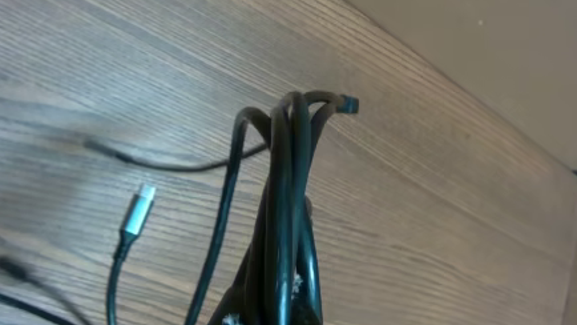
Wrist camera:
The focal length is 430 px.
If I'm looking through this camera, how far away is point column 271, row 324 in m? Tell me briefly.
Around 0.084 m.
If I'm looking through this camera, how far away is point column 563, row 215 in m? Tell me briefly.
Around 0.821 m.
If I'm looking through this camera, how far away is point column 301, row 308 in m? Tell me briefly.
Around 0.082 m.
If I'm looking through this camera, how far away is point column 132, row 120 in m? Tell me briefly.
Around 0.409 m.
If I'm looking through this camera, how far away is point column 427, row 199 in m? Tell me briefly.
Around 0.624 m.
